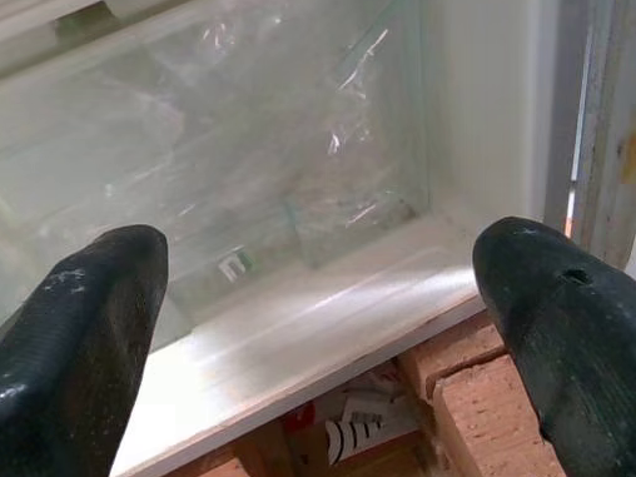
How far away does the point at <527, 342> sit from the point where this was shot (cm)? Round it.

9 cm

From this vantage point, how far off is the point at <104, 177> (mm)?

308 mm

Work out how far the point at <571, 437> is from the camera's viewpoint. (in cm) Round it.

8 cm

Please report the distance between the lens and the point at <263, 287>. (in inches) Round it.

16 in

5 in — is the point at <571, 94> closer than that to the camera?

no

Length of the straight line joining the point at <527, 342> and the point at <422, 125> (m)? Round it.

0.32 m

